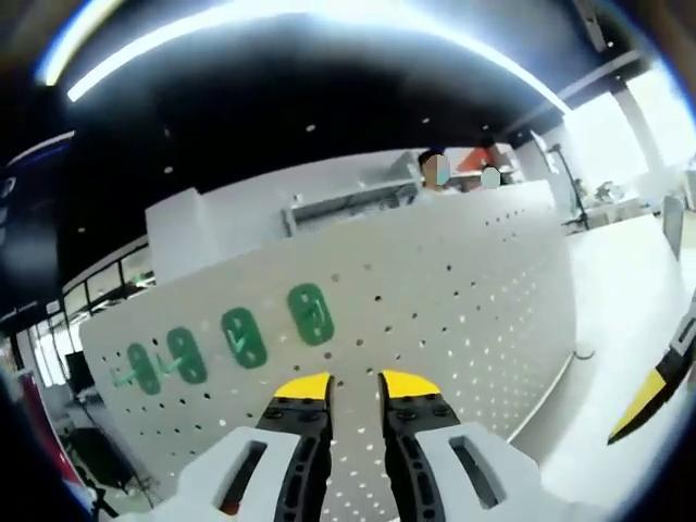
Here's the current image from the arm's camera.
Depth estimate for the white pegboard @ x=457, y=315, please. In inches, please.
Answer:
7.8 in
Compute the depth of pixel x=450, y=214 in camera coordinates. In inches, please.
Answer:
8.2 in
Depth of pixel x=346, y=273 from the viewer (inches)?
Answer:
6.7 in
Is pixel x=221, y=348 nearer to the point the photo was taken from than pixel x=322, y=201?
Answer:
yes
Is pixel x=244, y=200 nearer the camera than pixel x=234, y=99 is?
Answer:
no
